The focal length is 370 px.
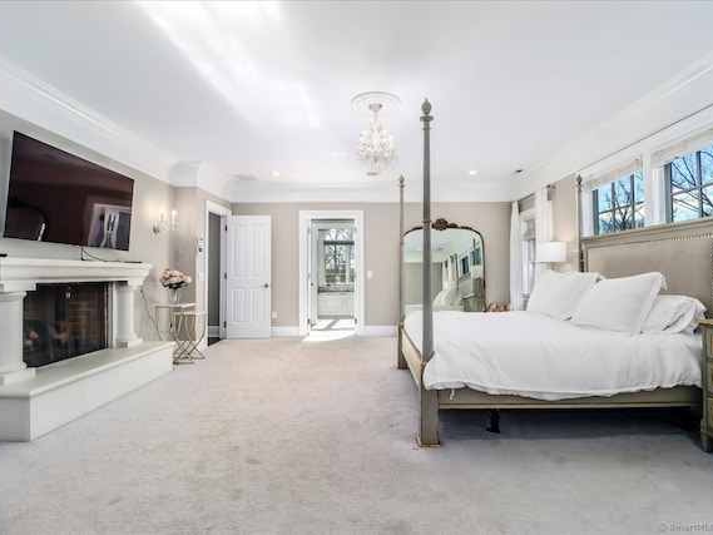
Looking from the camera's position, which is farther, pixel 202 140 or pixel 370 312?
pixel 370 312

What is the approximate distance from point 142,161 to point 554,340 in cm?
458

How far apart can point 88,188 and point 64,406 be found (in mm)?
1868

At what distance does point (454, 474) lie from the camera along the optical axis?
196cm

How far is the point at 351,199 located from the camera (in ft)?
20.8

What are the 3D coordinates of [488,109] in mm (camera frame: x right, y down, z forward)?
(1187, -1420, 3324)

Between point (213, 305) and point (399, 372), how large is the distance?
12.9 ft

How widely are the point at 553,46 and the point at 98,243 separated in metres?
4.10

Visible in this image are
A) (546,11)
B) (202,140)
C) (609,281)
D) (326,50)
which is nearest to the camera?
(546,11)

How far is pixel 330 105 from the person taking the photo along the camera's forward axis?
10.7 feet

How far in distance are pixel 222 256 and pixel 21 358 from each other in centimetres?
357

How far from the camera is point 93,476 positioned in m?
2.01

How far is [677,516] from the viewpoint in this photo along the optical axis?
1578 millimetres

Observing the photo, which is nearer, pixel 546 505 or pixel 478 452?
pixel 546 505

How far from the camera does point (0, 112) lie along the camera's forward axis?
2787mm

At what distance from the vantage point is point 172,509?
5.64 ft

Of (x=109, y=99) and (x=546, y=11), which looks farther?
(x=109, y=99)

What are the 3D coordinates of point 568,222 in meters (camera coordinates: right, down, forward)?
(2.61, -0.56, 4.52)

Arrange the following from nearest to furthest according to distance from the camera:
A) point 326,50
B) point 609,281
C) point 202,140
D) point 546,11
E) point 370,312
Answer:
point 546,11 < point 326,50 < point 609,281 < point 202,140 < point 370,312

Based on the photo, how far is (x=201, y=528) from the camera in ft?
5.21

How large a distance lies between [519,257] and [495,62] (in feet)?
13.1

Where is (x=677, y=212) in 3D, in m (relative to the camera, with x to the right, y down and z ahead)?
(2.73, -0.47, 3.09)

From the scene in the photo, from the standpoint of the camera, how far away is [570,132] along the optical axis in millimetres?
3855
